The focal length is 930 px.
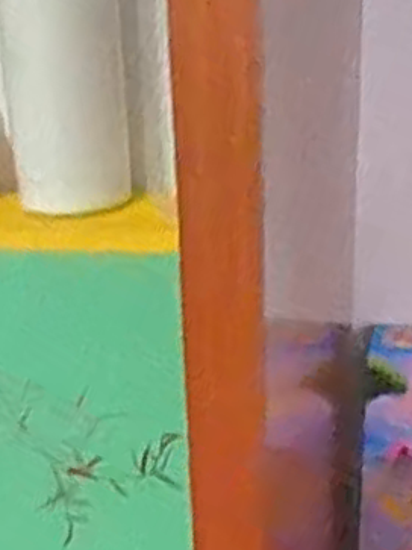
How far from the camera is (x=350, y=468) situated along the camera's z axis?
1.647 feet

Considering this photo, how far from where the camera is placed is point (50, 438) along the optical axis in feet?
1.604

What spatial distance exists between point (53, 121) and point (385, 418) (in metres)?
0.232

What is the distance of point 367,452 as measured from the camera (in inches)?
19.86

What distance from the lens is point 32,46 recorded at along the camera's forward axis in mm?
474

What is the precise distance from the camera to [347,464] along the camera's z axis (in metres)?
0.501

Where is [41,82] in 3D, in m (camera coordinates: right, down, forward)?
(-0.083, -0.095, 0.482)

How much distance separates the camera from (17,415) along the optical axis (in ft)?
1.617

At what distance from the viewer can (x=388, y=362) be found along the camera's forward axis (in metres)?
0.488

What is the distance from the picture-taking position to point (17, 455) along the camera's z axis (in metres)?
0.501

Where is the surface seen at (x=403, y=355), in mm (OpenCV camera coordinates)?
(101, 42, 488)

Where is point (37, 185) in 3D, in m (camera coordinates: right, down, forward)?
(-0.087, -0.045, 0.484)

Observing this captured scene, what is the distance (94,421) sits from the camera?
0.484 meters
